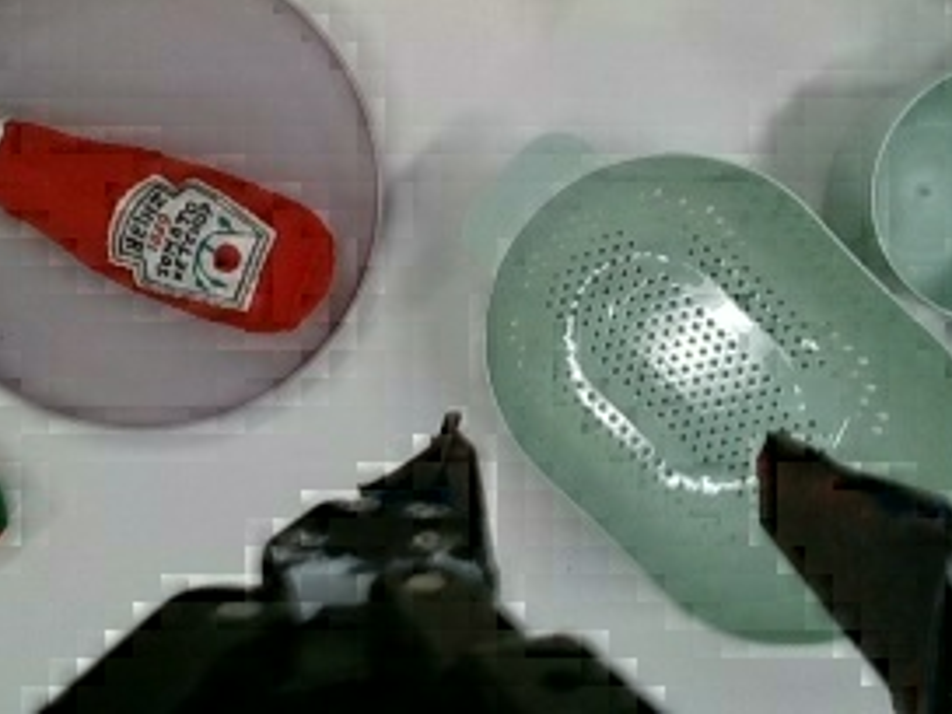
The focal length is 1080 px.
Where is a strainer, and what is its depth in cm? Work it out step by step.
Location: (726, 379)
Opposite edges: (591, 517), (853, 255)
Apparent size = √((853 - 591)² + (517 - 255)²) = 371 px
Physical size ≈ 18.1 cm
Depth = focal length × physical size / apparent size = 1080 × 18.1 / 371 = 52.7 cm
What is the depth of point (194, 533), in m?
0.587
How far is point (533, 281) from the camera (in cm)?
54.9
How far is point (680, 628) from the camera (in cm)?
59.3
